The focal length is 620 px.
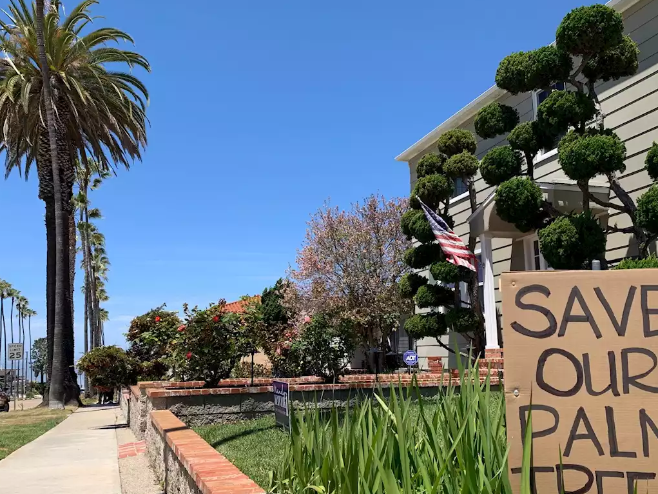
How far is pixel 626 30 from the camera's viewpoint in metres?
11.6

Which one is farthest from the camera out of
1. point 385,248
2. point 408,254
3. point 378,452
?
point 385,248

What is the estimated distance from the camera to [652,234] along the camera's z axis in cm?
881

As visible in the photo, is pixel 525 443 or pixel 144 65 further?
pixel 144 65

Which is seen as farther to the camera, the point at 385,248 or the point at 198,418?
the point at 385,248

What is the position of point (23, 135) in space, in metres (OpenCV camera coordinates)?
(-11.90, -4.35, 24.63)

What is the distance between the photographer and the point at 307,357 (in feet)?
34.0

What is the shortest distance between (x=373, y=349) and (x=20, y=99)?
15846 millimetres

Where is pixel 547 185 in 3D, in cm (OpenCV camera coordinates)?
(410, -115, 1166)

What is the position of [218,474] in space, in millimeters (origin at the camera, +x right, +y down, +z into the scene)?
(-756, 1556, 4253)

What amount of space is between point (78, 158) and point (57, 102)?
10.7ft

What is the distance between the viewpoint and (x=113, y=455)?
9.99m

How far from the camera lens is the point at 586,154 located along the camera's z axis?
9.12 metres

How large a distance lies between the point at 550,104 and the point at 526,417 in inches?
341

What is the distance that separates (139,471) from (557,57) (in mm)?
8944

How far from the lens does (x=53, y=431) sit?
14.6 meters

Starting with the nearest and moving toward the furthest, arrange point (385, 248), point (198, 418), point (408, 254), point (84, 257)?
point (198, 418) → point (408, 254) → point (385, 248) → point (84, 257)

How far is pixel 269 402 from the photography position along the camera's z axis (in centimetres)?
945

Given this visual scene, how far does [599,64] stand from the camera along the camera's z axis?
9.97m

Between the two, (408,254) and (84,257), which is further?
(84,257)

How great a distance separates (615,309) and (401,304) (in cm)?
1979

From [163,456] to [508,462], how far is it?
18.7ft

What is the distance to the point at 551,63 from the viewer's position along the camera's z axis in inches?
403
